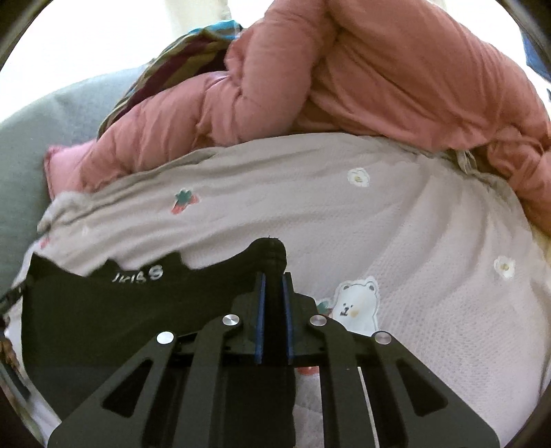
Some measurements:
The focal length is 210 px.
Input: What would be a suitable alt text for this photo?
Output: A robot gripper reaches over a black garment lying on a pale printed sheet, with bunched pink bedding behind it.
Input: For this image, determine the depth of the spot at (229,60). Report lengths in meters. Round it.
Output: Approximately 0.34 metres.
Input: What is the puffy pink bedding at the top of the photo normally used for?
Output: It is normally used to keep someone warm in bed.
Input: What distance separates the spot at (292,161) from the camera? Report lengths in meters. Round it.
Output: Around 0.34 metres.
Input: Can you tell how far the spot at (450,287) is from the camera? Report lengths in meters. Round it.
Output: I'd say 0.14 metres.
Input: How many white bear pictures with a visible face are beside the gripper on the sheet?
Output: There is one white bear picture beside the gripper.
Input: Say which is nearer to the lens: the black garment at (113,317) or the spot at (371,154).
Output: The black garment at (113,317) is the nearer one.
